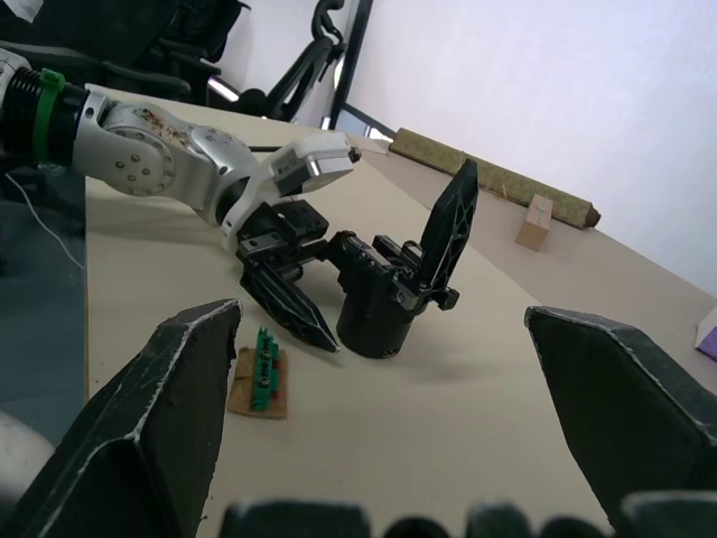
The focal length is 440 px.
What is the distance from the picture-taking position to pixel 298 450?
204mm

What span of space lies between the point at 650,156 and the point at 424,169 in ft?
1.520

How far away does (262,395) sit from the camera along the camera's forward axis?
0.697 feet

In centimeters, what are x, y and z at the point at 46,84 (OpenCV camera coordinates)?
(-20.1, -11.9, 26.8)

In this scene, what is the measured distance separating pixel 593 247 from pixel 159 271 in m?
0.613

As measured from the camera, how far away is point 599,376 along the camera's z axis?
0.077 metres

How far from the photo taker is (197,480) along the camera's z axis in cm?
7.4

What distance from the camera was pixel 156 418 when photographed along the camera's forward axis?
61 millimetres

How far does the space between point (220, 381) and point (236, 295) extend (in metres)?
0.211

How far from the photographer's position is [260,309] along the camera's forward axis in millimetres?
286

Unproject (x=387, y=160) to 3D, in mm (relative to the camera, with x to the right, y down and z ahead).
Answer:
(34, -187, 734)

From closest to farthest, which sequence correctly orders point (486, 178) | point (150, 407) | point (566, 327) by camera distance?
point (150, 407) < point (566, 327) < point (486, 178)

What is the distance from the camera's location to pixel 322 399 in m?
0.236

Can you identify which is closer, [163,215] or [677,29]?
[163,215]

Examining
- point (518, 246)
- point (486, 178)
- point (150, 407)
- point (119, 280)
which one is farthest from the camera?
point (486, 178)

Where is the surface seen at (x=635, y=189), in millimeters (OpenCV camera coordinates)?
(531, -166, 868)

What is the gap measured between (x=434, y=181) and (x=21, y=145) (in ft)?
1.798

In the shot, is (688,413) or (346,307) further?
(346,307)

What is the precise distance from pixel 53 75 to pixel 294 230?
7.22 inches

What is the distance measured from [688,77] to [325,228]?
0.866 metres

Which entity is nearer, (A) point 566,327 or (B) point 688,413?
(B) point 688,413

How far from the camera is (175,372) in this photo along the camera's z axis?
6.7 centimetres

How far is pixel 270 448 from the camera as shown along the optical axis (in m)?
0.200
